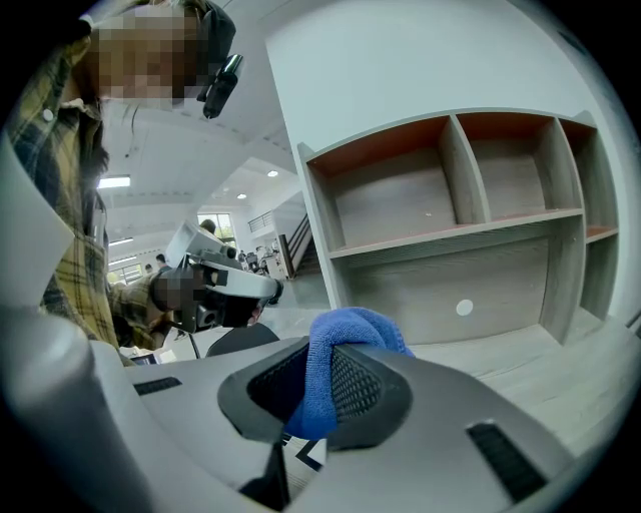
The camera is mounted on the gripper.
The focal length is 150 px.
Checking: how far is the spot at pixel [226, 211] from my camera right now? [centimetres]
Around 352 cm.
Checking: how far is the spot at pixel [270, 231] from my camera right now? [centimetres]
Around 388 cm.
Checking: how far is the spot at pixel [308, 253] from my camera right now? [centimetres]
Around 424 cm.
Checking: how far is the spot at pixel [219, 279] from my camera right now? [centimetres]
Around 16 cm.
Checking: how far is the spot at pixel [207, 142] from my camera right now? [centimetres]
Around 147 cm.
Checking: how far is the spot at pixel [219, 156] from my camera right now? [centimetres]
Around 184 cm.
